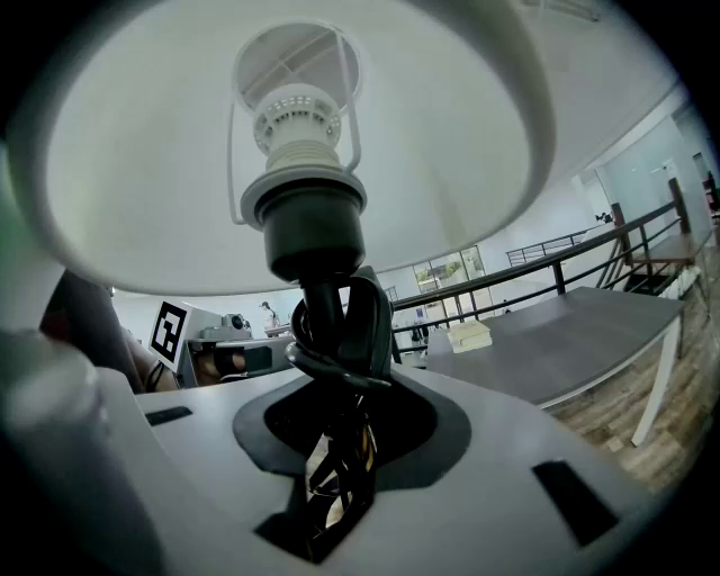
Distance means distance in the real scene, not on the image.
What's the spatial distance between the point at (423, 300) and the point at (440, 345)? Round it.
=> 44 cm
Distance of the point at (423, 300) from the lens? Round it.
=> 126 cm
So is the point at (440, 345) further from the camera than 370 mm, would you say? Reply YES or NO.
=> YES
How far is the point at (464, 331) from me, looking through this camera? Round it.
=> 80 cm
